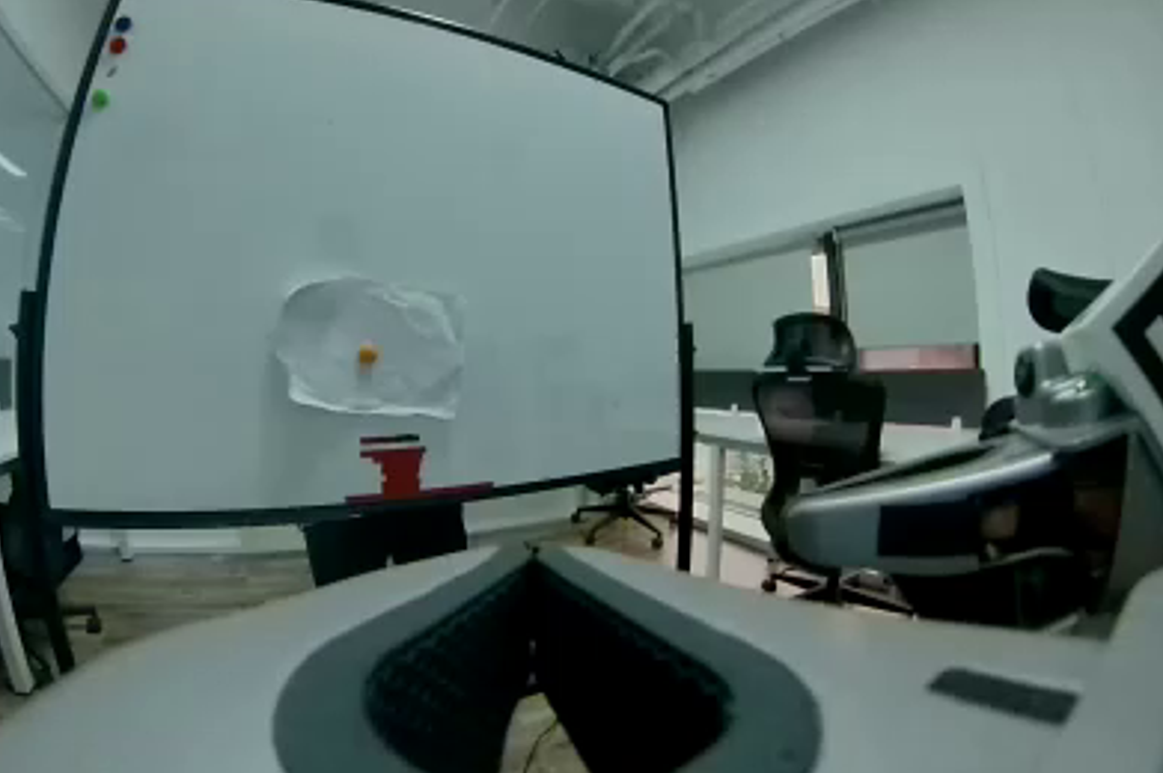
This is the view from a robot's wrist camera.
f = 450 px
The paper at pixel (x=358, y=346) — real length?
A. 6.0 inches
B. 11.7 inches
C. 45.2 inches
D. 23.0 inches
B. 11.7 inches
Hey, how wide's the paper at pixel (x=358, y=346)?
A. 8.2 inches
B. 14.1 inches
A. 8.2 inches
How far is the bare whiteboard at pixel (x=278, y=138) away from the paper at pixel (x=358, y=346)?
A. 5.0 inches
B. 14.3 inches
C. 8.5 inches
B. 14.3 inches
